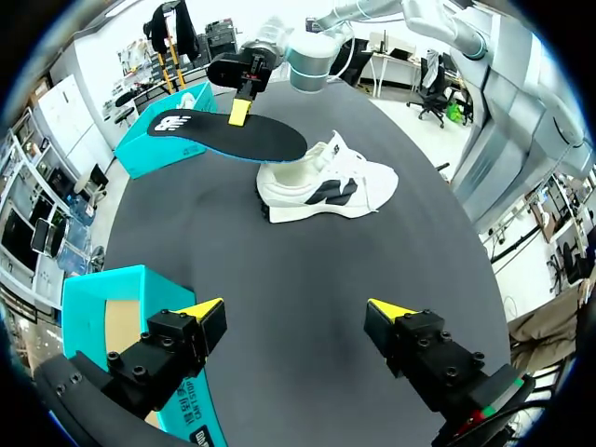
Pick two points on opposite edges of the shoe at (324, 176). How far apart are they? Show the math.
True span ≈ 13.1 cm
Edge pixels: (314, 146), (337, 213)
Span in the image = √((337 − 314)² + (213 − 146)²) = 71 px
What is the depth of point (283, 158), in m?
0.257
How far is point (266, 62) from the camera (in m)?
0.225
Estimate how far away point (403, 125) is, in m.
1.936
